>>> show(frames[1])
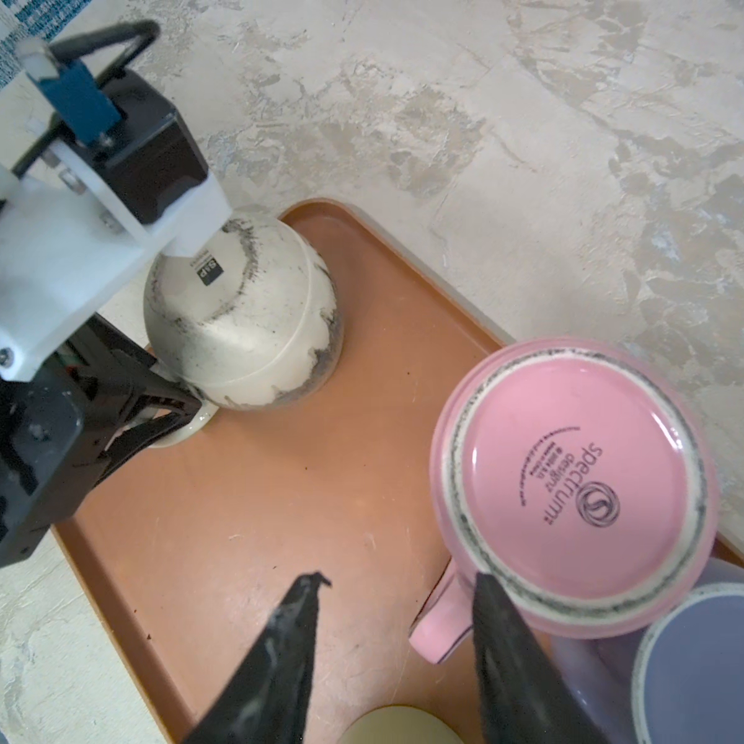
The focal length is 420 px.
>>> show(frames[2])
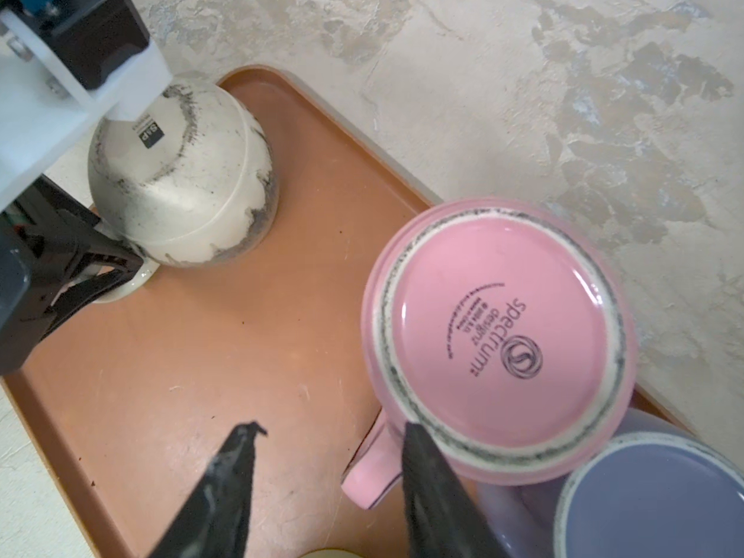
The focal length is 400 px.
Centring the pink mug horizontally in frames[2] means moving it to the left.
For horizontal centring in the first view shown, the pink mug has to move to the left.
